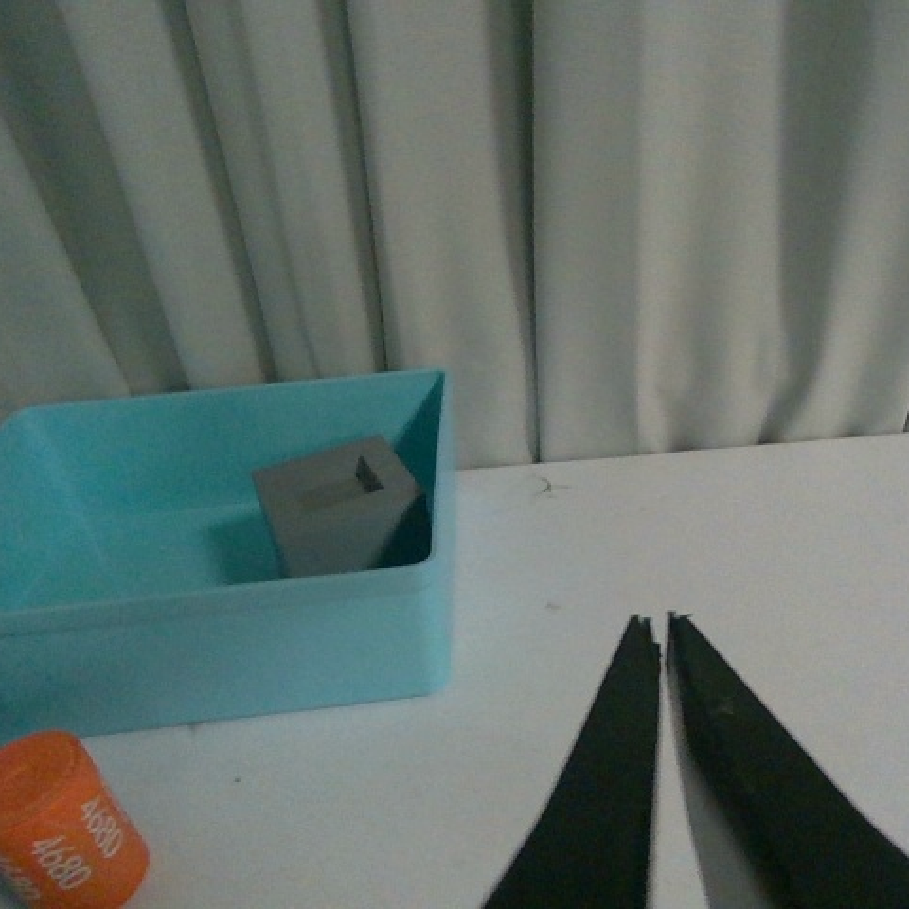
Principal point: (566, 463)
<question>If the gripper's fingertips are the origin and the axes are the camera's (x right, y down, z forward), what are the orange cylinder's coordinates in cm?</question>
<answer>(-21.5, 11.6, 19.4)</answer>
